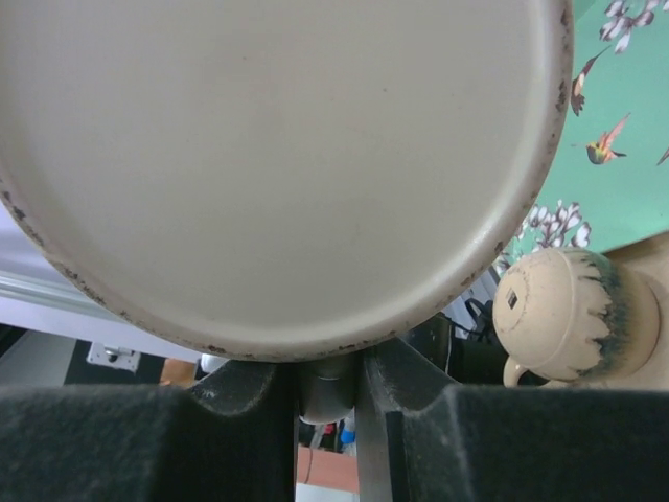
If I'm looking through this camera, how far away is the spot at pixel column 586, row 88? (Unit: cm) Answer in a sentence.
From the lens, the spot at pixel column 586, row 88 is about 45.5 cm away.
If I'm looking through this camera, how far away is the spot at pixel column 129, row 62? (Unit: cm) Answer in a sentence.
From the lens, the spot at pixel column 129, row 62 is about 8.5 cm away.
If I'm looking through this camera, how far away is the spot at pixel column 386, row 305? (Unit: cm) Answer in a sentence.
From the lens, the spot at pixel column 386, row 305 is about 9.5 cm away.
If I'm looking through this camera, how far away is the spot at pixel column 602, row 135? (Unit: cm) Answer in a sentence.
From the lens, the spot at pixel column 602, row 135 is about 41.4 cm away.
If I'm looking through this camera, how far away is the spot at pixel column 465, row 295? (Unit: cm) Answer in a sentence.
From the lens, the spot at pixel column 465, row 295 is about 60.8 cm away.
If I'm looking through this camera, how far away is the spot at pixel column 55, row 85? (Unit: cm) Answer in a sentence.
From the lens, the spot at pixel column 55, row 85 is about 8.5 cm away.
